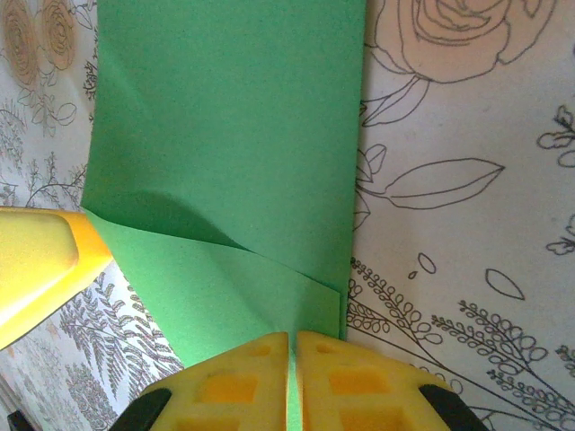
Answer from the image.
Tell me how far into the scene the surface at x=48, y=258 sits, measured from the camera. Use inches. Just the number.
3.6

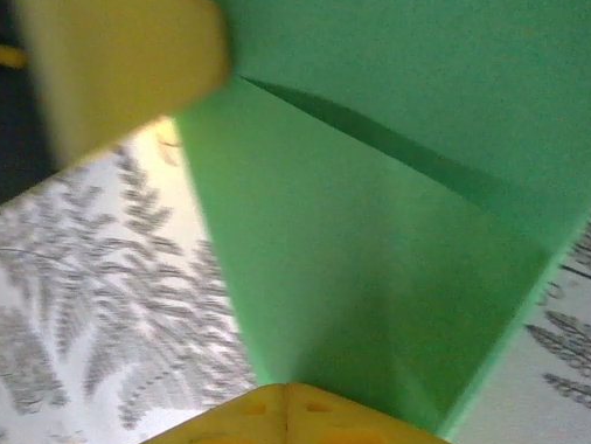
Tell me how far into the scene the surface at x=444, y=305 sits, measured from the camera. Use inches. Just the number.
2.9

